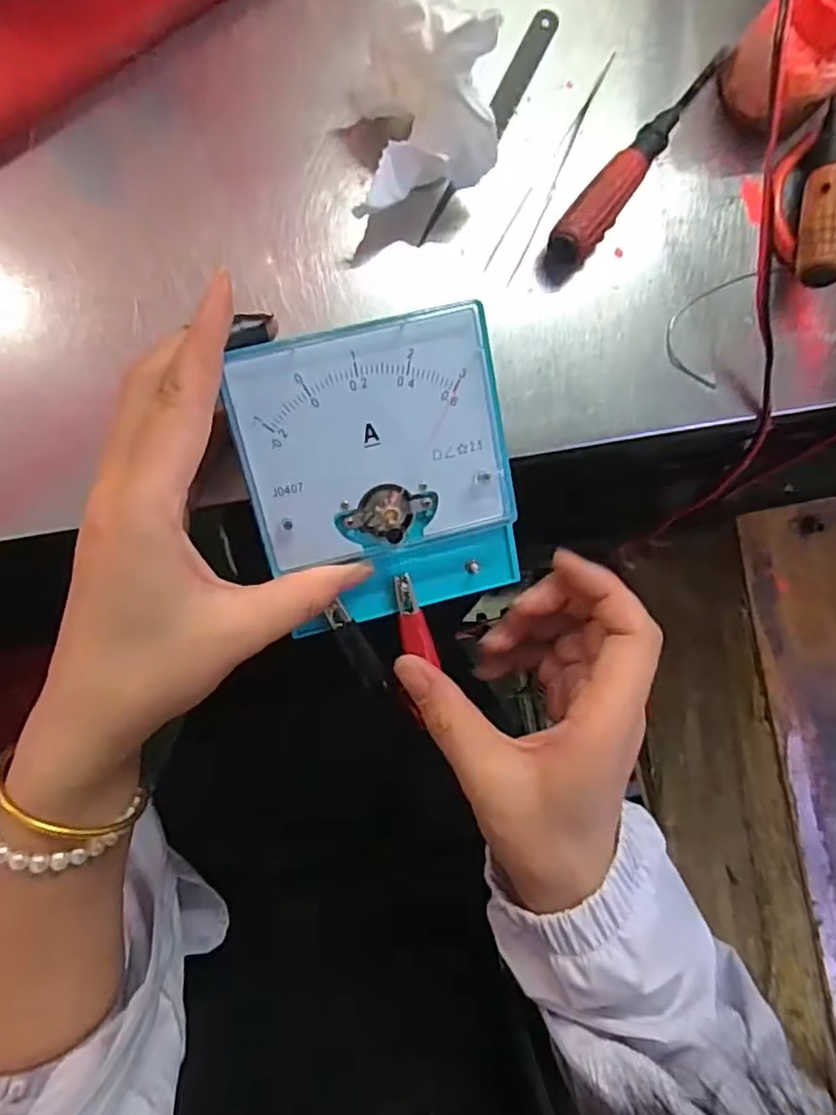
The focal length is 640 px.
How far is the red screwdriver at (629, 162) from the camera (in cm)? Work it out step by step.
Edge pixels: (721, 49), (550, 278)
Actual size across the view ≈ 12.8 cm
Size in pixels = √((721 - 550)² + (278 - 49)²) = 286 px
Distance from the camera = focal length × actual size / size in pixels = 640 × 12.8 / 286 = 28.6 cm
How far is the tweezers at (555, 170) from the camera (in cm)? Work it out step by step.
Edge pixels: (614, 51), (507, 286)
Actual size across the view ≈ 11.6 cm
Size in pixels = √((614 - 507)² + (286 - 51)²) = 258 px
Distance from the camera = focal length × actual size / size in pixels = 640 × 11.6 / 258 = 28.8 cm
